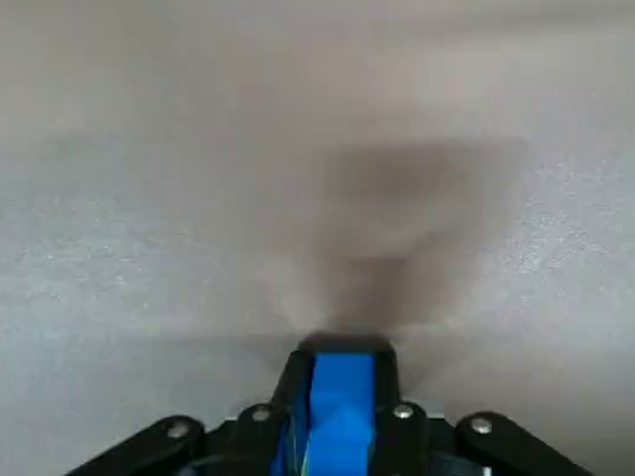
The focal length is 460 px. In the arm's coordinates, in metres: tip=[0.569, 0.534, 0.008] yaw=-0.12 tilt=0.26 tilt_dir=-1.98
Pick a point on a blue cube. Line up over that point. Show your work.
Blue cube: pixel (341, 415)
Going straight down, the gripper lands at: (344, 370)
Gap right in the picture ≈ 0.004 m
Gap up in the picture ≈ 0.013 m (measured parallel to the ground, though from here the point appears below the landing spot)
Picture right, in the arm's axes = (cos(yaw), sin(yaw)) = (cos(-0.12), sin(-0.12)) = (0.993, -0.120)
Picture up, in the arm's axes = (-sin(yaw), cos(yaw)) = (0.120, 0.993)
Move = gap right · picture right + gap up · picture up = 0.004 · (0.993, -0.120) + 0.013 · (0.120, 0.993) = (0.006, 0.012) m
Goal = tip + move = (0.569, 0.534) + (0.006, 0.012) = (0.575, 0.546) m
Distance to move = √(0.006² + 0.012²) = 0.013 m
Lined up before the move (within 0.02 m)? 0.013 < 0.02, so yes
